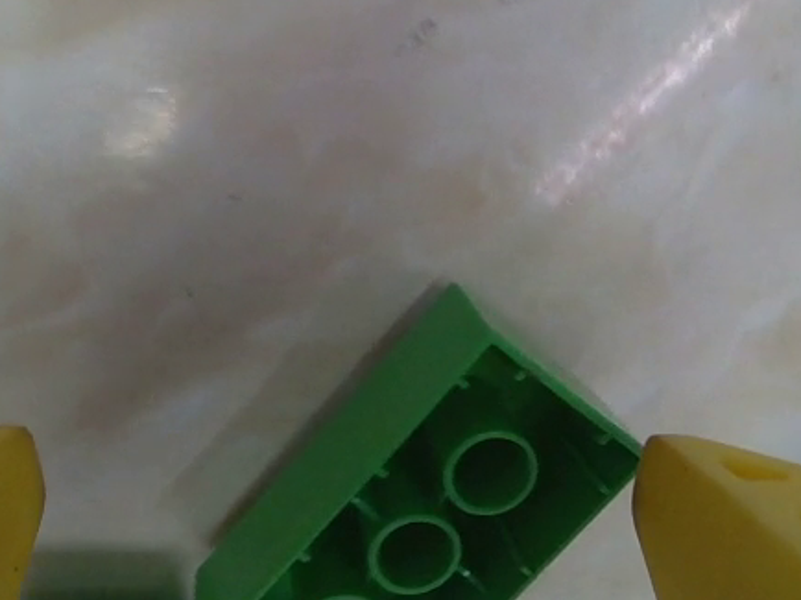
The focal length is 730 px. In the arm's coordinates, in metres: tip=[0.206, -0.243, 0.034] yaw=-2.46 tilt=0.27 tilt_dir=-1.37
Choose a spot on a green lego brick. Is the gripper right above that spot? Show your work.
Green lego brick: at (429, 503)
Where the gripper would land: (326, 411)
Offset right in the picture ~ 0.013 m
Offset up in the picture ~ -0.009 m
Picture right, in the arm's axes = (cos(yaw), sin(yaw)) = (cos(-2.46), sin(-2.46)) = (-0.777, -0.630)
Picture up, in the arm's axes = (-sin(yaw), cos(yaw)) = (0.630, -0.777)
Move = offset right * picture right + offset up * picture up = 0.013 * (-0.777, -0.630) + (-0.009) * (0.630, -0.777) = (-0.016, -0.001) m
New position = tip + move = (0.206, -0.243) + (-0.016, -0.001) = (0.190, -0.244) m
Distance to move = sqrt((-0.016)**2 + (-0.001)**2) = 0.016 m
Lined up (within 0.02 m)? 0.016 < 0.02, so yes
